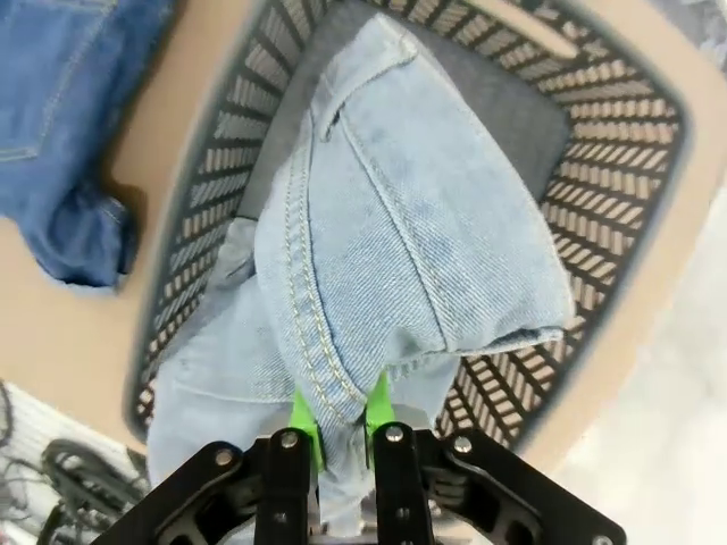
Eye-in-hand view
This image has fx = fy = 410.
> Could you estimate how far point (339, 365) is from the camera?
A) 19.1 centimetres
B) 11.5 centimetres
B
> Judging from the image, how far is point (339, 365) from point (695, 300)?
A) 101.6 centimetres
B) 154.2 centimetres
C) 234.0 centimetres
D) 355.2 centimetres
B
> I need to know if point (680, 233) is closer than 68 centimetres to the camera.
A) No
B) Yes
B
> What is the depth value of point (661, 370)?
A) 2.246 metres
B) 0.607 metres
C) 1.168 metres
C
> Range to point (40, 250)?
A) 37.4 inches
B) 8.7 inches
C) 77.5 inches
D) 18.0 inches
B
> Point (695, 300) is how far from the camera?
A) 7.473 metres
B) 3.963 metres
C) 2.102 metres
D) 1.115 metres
D
